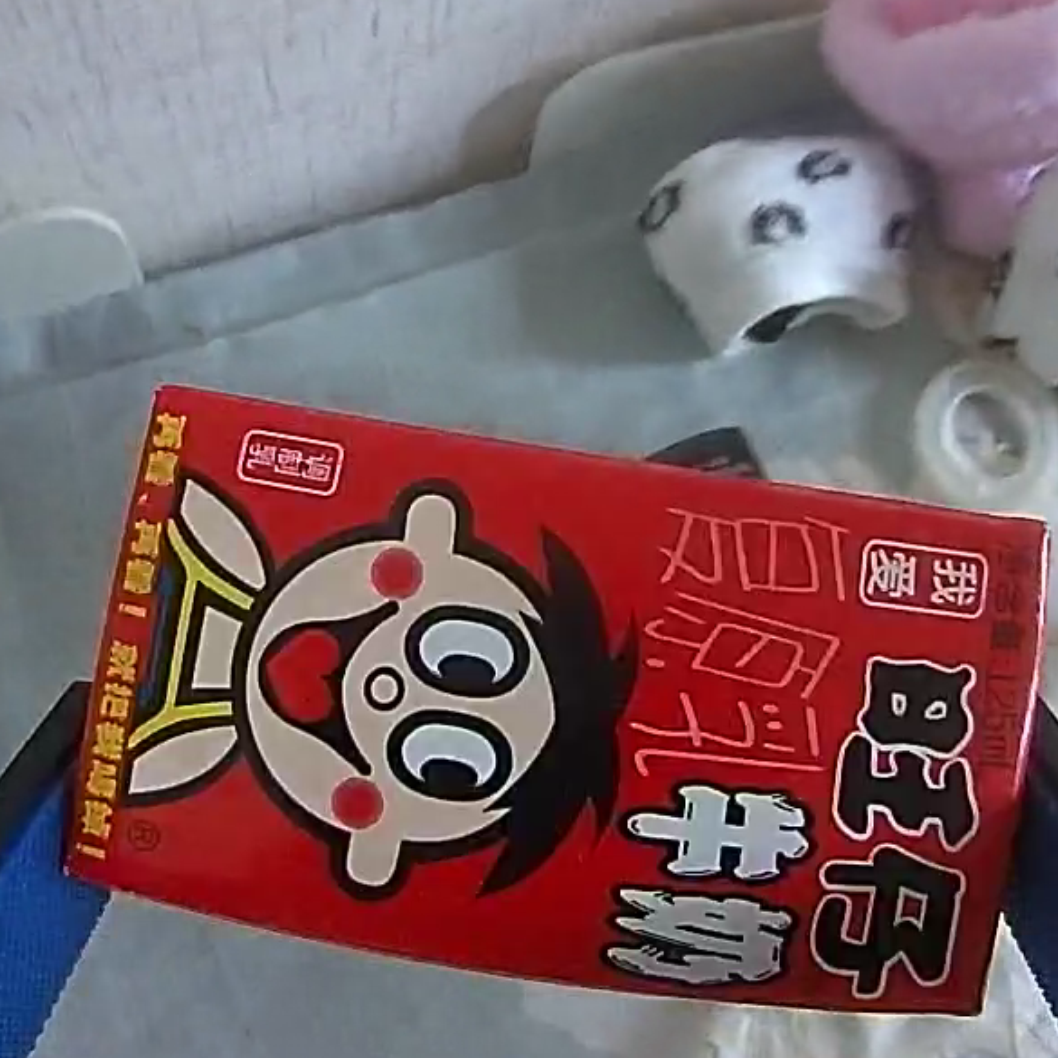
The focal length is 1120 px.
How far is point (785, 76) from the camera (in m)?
0.293
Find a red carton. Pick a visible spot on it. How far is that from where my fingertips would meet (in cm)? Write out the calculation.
Where the fingertips would meet: pixel (548, 722), depth ≈ 13.1 cm
Red carton: pixel (460, 700), depth ≈ 9.4 cm
Ahead = object depth - fingertip depth = 9.4 - 13.1 = -3.7 cm
Right of the fingertips ≈ -0.8 cm
Down from the fingertips ≈ -1.2 cm
Distance = √(ahead² + right² + down²) = √((-3.7)² + (-0.8)² + (-1.2)²) = 4.0 cm
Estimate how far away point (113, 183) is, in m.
0.240
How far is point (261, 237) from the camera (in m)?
0.281
